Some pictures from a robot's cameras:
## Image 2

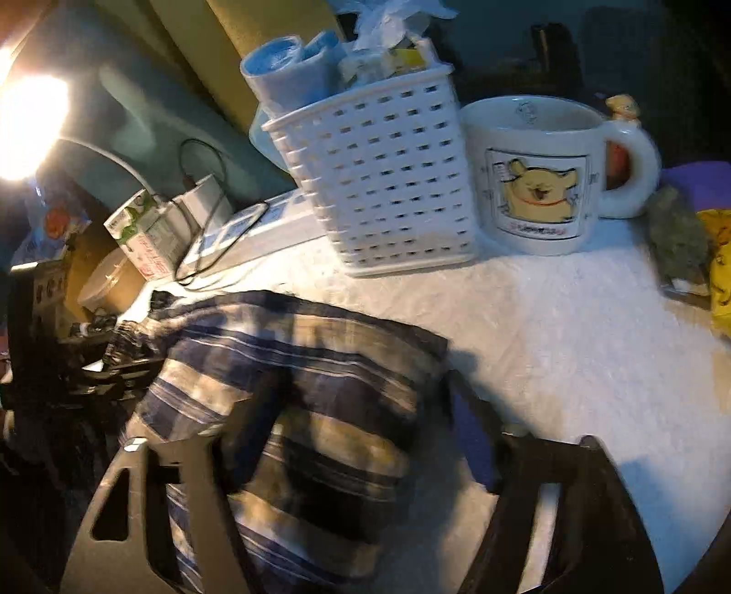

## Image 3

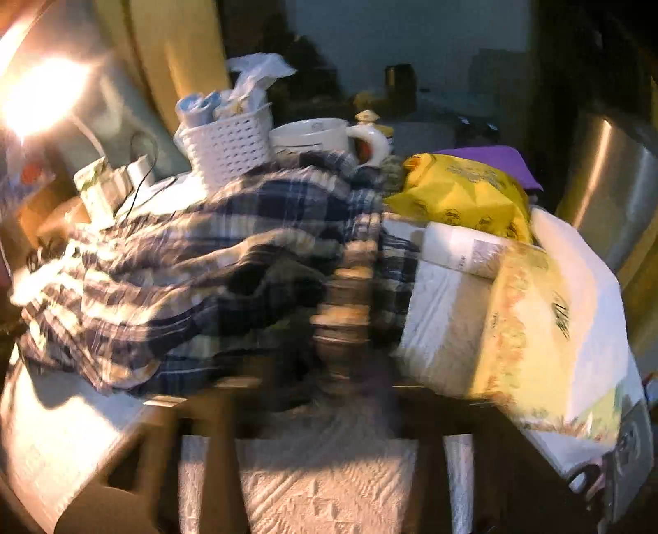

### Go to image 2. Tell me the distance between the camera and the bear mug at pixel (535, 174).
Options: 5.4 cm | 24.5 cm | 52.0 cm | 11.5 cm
11.5 cm

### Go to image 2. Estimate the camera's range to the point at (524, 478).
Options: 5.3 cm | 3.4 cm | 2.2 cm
5.3 cm

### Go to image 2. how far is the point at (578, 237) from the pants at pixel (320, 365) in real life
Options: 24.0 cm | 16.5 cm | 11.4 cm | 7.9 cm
16.5 cm

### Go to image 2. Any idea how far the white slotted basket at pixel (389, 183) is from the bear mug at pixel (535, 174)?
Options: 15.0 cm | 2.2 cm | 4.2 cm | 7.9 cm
7.9 cm

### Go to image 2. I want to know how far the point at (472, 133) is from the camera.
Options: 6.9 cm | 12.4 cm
12.4 cm

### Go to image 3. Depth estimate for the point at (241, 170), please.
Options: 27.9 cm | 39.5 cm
27.9 cm

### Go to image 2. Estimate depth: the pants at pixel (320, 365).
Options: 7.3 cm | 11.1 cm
11.1 cm

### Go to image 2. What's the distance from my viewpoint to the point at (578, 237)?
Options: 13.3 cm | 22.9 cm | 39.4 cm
13.3 cm

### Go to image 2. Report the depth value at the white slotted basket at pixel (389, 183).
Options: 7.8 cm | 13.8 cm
13.8 cm

